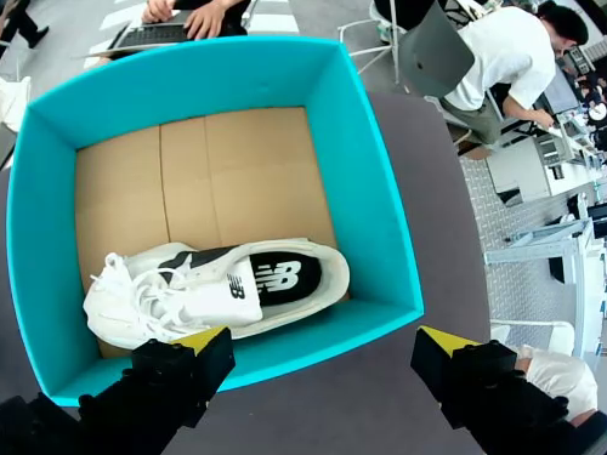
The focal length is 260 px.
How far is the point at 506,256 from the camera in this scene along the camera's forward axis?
1157 millimetres

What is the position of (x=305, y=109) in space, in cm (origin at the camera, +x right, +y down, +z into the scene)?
(0.0, -17.4, 35.1)

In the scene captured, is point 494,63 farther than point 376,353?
Yes

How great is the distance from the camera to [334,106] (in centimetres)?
27.3

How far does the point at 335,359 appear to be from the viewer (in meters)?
0.311

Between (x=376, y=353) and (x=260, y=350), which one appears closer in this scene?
(x=260, y=350)

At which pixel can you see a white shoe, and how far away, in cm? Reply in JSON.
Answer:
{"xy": [223, 291], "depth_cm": 19.9}

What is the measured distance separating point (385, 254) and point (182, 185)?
0.250m

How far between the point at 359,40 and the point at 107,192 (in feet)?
6.448

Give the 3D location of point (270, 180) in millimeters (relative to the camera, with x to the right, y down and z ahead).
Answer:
(-43, -61, 324)

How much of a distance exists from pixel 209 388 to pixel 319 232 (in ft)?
0.864

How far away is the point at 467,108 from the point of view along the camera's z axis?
0.839 m

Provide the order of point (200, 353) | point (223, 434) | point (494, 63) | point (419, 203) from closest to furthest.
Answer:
point (200, 353) < point (223, 434) < point (419, 203) < point (494, 63)

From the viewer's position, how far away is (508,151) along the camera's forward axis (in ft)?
4.617

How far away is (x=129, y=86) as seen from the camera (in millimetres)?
196

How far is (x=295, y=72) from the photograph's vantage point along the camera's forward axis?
26.9 centimetres

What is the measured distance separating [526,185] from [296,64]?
1984mm

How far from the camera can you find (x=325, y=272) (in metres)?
0.263
